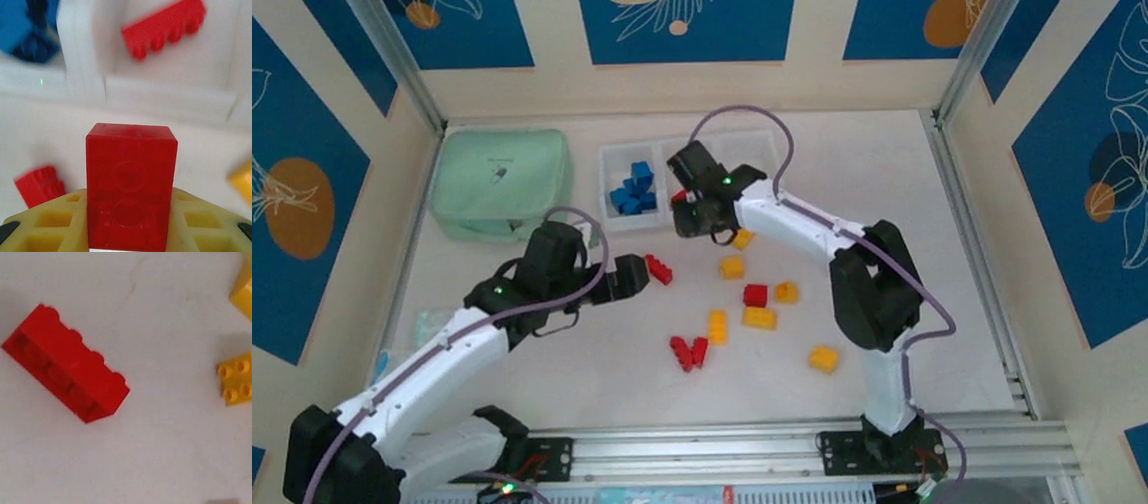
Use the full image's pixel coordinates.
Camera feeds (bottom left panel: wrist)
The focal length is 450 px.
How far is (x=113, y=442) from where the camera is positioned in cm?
25.9

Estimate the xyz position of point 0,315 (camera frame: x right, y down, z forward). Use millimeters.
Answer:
(-67, -32, 241)

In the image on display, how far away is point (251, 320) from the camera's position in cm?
34.4

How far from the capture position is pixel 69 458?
0.242 m

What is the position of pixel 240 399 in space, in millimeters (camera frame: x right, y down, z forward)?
(77, 15, 299)

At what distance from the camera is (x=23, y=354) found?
0.761 ft

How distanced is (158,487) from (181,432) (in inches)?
1.59

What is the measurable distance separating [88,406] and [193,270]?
0.465 feet

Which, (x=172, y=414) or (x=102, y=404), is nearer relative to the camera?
(x=102, y=404)

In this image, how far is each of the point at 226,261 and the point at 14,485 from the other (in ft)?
0.751

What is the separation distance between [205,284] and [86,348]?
136 mm

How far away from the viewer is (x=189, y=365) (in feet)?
0.992

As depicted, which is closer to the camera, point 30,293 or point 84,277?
point 30,293

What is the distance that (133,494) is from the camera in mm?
257

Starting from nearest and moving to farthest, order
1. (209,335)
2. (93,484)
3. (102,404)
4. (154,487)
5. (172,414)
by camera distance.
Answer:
(102,404) < (93,484) < (154,487) < (172,414) < (209,335)

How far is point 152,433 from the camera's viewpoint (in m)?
0.274

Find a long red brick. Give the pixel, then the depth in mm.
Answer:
(63, 364), 219 mm

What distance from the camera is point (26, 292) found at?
253 mm
